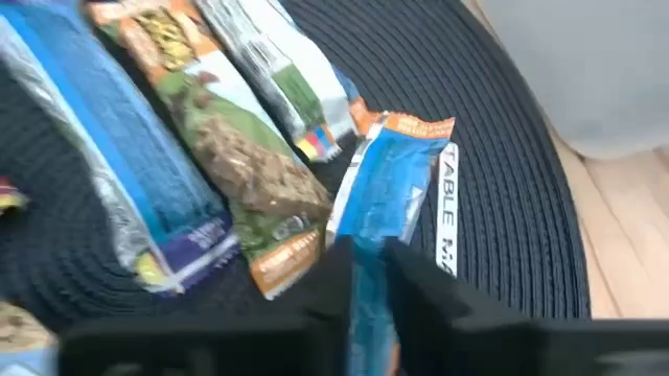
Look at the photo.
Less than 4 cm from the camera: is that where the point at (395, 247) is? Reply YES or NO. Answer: NO.
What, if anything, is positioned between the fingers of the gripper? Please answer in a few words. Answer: A blue wrapped packet
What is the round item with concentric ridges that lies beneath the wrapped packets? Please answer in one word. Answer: Placemat
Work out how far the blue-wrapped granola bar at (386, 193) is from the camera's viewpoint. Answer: The depth is 11.3 cm.
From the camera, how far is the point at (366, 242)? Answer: Close to 10.4 cm.
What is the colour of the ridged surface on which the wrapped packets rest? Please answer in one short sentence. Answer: The ridged surface is black.
